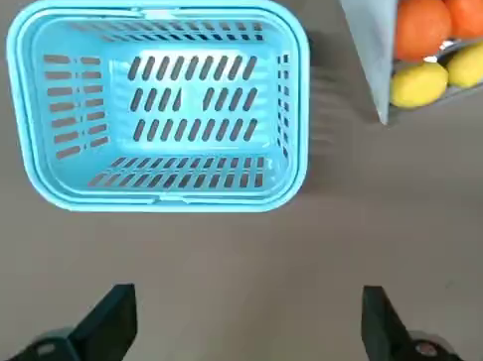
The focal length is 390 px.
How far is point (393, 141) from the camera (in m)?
0.61
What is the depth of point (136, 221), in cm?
64.0
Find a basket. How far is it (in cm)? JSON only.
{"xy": [156, 7], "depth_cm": 39.9}
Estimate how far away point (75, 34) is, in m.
0.47
